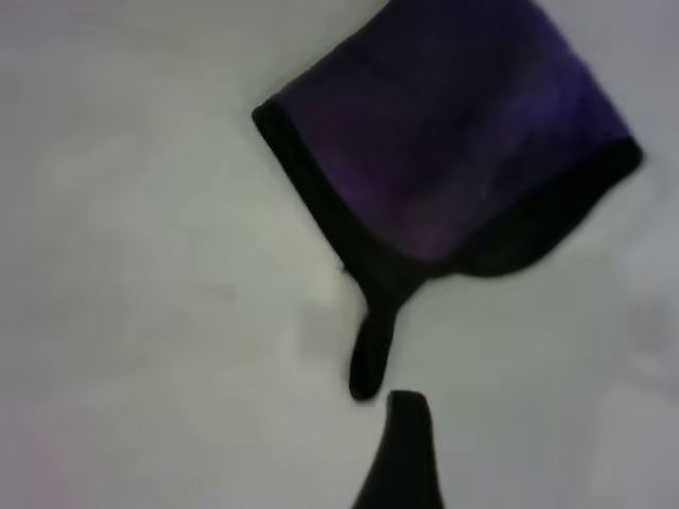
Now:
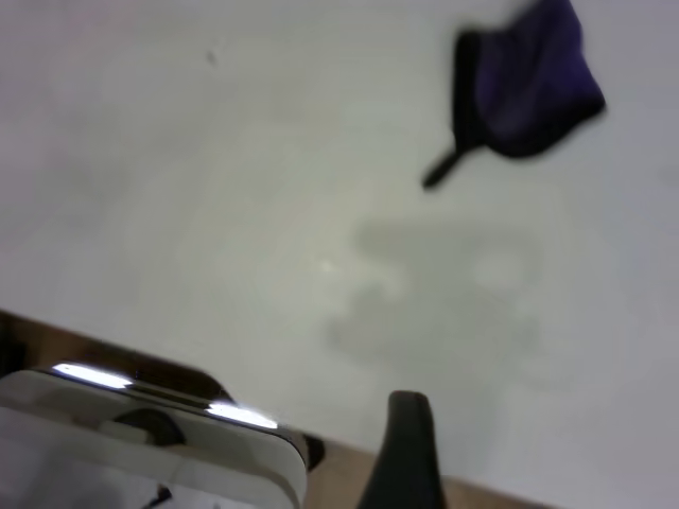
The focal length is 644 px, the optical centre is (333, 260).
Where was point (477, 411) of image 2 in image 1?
out of view
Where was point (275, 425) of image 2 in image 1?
out of view
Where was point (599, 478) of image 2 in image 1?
out of view
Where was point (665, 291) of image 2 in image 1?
out of view
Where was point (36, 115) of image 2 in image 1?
out of view
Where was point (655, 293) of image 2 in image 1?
out of view
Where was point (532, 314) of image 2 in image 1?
out of view
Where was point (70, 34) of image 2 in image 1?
out of view
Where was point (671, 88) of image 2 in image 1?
out of view
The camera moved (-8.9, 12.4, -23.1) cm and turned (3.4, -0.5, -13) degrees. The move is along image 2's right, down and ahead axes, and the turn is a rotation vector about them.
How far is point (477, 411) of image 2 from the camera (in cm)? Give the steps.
Match in image 1: out of view, so can't triangulate
Estimated depth ≈ 51.7 cm
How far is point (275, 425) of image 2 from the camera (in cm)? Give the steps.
Match in image 1: out of view, so can't triangulate
Estimated depth ≈ 51.5 cm
